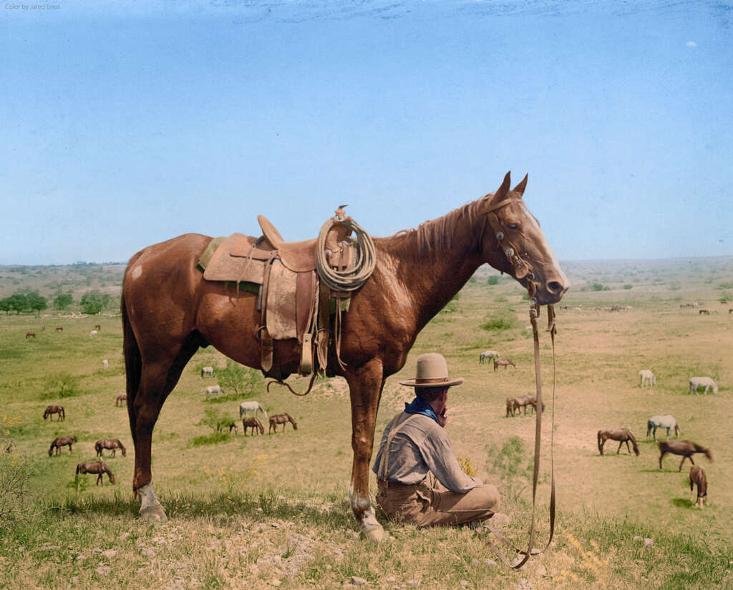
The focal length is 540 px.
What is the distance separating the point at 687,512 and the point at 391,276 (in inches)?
350

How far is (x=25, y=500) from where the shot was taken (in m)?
6.34

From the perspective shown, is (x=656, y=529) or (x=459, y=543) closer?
(x=459, y=543)

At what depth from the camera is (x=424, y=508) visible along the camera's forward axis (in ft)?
17.2

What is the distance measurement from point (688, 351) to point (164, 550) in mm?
19655

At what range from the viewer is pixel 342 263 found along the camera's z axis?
17.3 feet

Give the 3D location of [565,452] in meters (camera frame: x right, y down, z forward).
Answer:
(4.96, 3.91, 13.45)

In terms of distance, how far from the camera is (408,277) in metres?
5.36

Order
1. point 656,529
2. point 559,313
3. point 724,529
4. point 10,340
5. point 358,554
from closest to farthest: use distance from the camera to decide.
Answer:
point 358,554
point 656,529
point 724,529
point 10,340
point 559,313

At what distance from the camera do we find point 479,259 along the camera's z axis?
5.21 metres

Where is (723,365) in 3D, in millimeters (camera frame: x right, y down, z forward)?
(11482, 2269, 17391)

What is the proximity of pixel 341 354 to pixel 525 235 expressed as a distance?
2.04m

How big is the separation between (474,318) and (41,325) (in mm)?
25096

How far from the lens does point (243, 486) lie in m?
7.37

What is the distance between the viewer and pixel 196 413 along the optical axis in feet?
53.3

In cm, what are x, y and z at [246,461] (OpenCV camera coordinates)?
(-218, 302, 982)

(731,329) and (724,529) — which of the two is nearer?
(724,529)

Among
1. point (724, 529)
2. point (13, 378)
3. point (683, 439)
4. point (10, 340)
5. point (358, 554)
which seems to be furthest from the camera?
point (10, 340)

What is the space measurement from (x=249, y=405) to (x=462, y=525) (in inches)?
449

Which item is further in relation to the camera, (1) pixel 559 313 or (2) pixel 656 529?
(1) pixel 559 313

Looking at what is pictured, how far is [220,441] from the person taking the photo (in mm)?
13844

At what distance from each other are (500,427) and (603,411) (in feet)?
11.0

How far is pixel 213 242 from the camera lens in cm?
566
